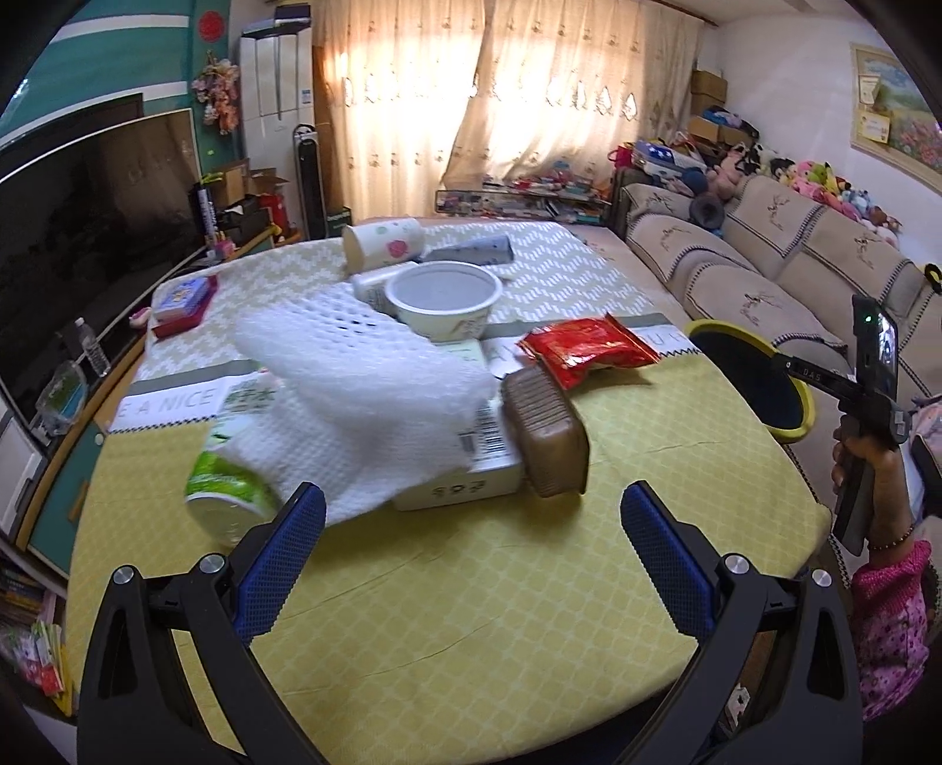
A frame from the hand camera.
Q: To get to the paper cup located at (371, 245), must the brown plastic tray located at (551, 434) move right or left in the picture?
A: Left
Q: if the fingers only open to 80mm, is the brown plastic tray located at (551, 434) narrow enough for them?
A: Yes
Q: Hey, the place where the brown plastic tray located at (551, 434) is: how would the white bowl located at (443, 301) have to move to get there, in the camera's left/right, up/down and forward/back? No need to be exact.
A: 61mm to the right, 96mm down, 134mm back
Q: The brown plastic tray located at (551, 434) doesn't move. Which direction in the frame, up or down, does the paper cup have to travel to reach it?
A: Down
Q: If the brown plastic tray located at (551, 434) is the reference, is the paper cup farther from the camera or closer?
A: Farther
